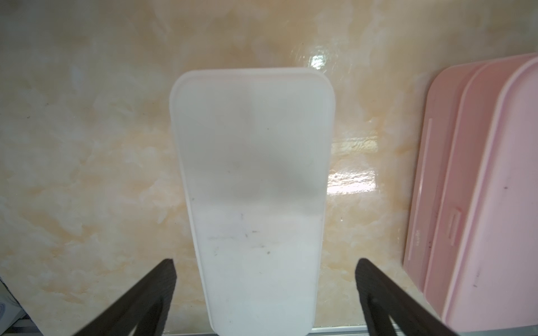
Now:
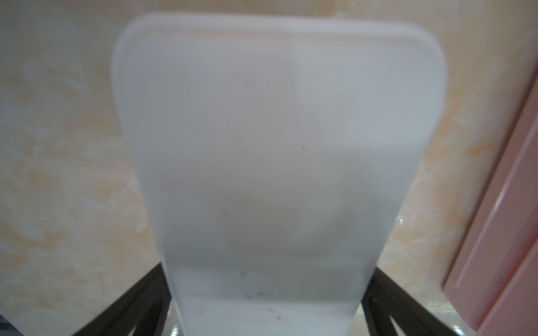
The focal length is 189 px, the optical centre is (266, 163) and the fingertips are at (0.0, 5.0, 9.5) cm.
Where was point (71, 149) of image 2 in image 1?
[116, 157]
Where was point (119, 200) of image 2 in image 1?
[146, 196]
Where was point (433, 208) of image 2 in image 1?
[382, 196]
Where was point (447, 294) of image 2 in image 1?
[405, 269]
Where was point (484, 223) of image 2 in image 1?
[416, 203]
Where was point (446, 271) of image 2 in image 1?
[402, 250]
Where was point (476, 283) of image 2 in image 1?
[418, 252]
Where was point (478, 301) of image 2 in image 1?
[421, 267]
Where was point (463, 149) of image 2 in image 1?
[392, 150]
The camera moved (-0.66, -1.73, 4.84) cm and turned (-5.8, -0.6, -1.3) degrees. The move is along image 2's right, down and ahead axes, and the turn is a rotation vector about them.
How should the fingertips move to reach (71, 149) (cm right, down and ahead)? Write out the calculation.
Same point in image 1: (116, 157)
Lens distortion: small
Corrected for the turn = (116, 157) rotated by (5.8, 0.6, 1.3) degrees = (118, 134)
Disparity in x = 118 - 71 = 47 px
Pixels from centre = 118 - 266 = -148 px
Depth = (focal length · move right - pixels from centre · move ahead) / disparity = (189 · (-0.66) - (-148) · 4.84) / 47 = (-124.74 - (-716.32)) / 47 = 591.58 / 47 = 12.6 cm
Right of the camera = (x - centre x) · depth / focal length = (71 - 266) · 12.6 / 189 = -13.0 cm
Down from the camera = (y - centre y) · depth / focal length = (149 - 163) · 12.6 / 189 = -0.9 cm
From the fingertips = (right, down, depth) - fingertips = (-13.0, -0.9, 12.6) - (0.0, 5.0, 9.5) = (-13.0, -5.9, 3.1) cm
If I closed now, would that point be between the fingertips? no
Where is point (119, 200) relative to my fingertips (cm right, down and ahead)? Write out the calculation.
Same point in image 1: (146, 196)
Lens distortion: small
Corrected for the turn = (146, 196) rotated by (5.8, 0.6, 1.3) degrees = (150, 174)
Disparity in x = 150 - 119 = 31 px
Pixels from centre = 150 - 266 = -116 px
Depth = (focal length · move right - pixels from centre · move ahead) / disparity = (189 · (-0.66) - (-116) · 4.84) / 31 = (-124.74 - (-561.44)) / 31 = 436.7 / 31 = 14.1 cm
Right of the camera ≈ -11.1 cm
Down from the camera ≈ 2.5 cm
From the fingertips = (right, down, depth) - fingertips = (-11.1, 2.5, 14.1) - (0.0, 5.0, 9.5) = (-11.1, -2.5, 4.6) cm
If I closed now, would that point be between the fingertips? no
